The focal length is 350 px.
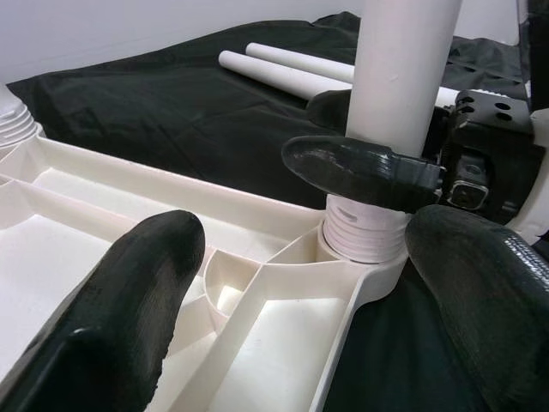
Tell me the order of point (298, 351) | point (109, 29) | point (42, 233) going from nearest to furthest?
1. point (298, 351)
2. point (42, 233)
3. point (109, 29)

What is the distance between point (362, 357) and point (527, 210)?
11.4 centimetres

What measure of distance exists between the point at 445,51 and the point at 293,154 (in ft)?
0.23

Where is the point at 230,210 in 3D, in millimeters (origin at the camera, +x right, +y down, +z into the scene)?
(-34, 6, 255)

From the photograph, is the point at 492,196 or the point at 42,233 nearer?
the point at 492,196

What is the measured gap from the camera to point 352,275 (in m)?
0.20

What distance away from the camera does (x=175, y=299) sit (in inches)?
3.13

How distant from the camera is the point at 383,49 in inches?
5.29

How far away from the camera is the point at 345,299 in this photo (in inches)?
8.03

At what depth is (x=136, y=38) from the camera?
0.54 metres

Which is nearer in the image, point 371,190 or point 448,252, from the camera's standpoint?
point 448,252

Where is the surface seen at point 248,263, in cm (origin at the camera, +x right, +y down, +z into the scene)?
(-1.7, 3.5, 20.4)

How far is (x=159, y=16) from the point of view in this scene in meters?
0.55

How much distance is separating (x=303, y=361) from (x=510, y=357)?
0.13m

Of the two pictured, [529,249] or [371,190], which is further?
[371,190]

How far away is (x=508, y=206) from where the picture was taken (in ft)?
0.45

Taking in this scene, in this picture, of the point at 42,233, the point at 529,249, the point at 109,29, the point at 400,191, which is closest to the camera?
the point at 529,249

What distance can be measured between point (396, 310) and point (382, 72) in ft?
0.48

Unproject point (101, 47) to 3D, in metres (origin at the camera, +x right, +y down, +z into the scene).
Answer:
(-0.254, -0.224, 0.506)

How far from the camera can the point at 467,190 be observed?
13.2cm

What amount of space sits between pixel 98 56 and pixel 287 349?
507 millimetres

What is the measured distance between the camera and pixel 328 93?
197mm

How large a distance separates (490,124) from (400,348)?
0.13 m
